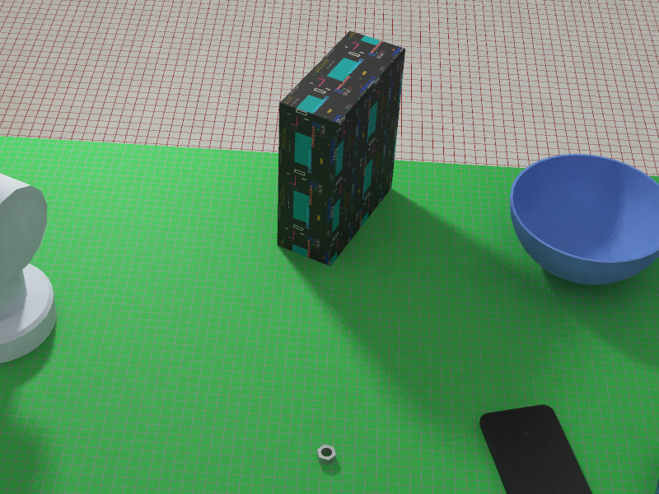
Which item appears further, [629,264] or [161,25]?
[161,25]

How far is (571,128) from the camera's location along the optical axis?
106.93 inches

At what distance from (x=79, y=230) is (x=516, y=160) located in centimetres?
147.7

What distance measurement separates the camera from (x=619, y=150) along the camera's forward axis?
8.743 ft

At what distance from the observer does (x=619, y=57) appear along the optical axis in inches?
115.76

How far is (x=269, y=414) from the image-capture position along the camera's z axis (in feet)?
3.770

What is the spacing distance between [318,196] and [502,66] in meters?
1.745

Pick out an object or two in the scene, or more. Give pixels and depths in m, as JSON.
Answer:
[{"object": "nut", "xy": [326, 450], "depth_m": 1.115}]

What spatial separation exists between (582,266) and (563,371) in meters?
0.112

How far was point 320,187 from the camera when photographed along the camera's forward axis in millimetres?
1236

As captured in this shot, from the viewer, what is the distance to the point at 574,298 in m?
1.283

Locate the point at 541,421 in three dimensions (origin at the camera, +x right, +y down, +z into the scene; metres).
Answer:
(0.205, 0.168, 1.146)

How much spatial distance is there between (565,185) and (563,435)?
0.342m

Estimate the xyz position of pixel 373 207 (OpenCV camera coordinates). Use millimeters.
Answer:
(51, -45, 1369)

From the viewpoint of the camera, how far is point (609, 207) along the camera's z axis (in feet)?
4.454

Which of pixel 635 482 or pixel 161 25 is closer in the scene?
pixel 635 482

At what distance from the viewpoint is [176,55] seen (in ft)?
9.408

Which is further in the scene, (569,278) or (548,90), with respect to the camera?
(548,90)
